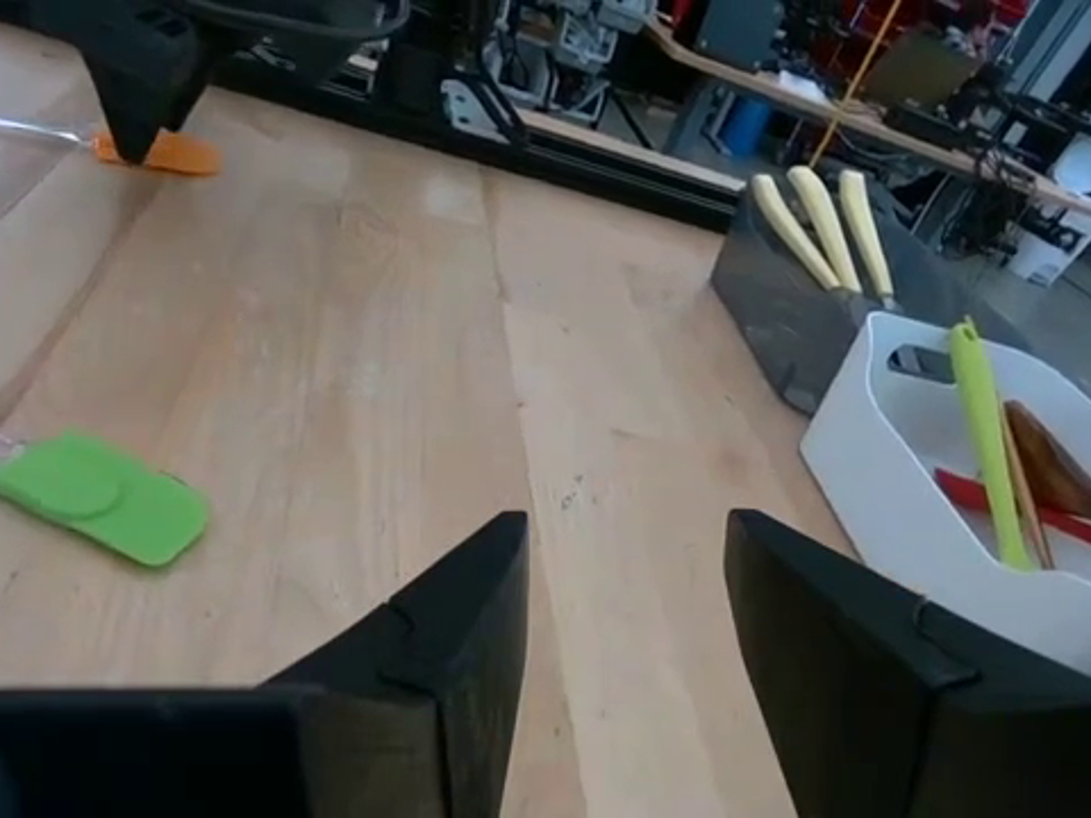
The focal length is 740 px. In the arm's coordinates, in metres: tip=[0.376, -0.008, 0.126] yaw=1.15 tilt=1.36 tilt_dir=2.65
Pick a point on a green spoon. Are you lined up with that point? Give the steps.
Green spoon: at (983, 444)
Going straight down, the gripper lands: below the image
Gap right in the image ≈ 0.229 m
Gap up in the image ≈ 0.209 m
Image right, in the arm's axes = (cos(yaw), sin(yaw)) = (cos(1.15), sin(1.15)) = (0.408, 0.913)
Image up, in the arm's axes = (-sin(yaw), cos(yaw)) = (-0.913, 0.408)
Move = gap right × image right + gap up × image up = 0.229 × (0.408, 0.913) + 0.209 × (-0.913, 0.408) = (-0.097, 0.294) m
New position = tip + move = (0.376, -0.008) + (-0.097, 0.294) = (0.279, 0.286) m
Length of the move = √((-0.097)² + 0.294²) = 0.310 m
Lined up (within 0.02 m)? 0.310 ≥ 0.02, so no
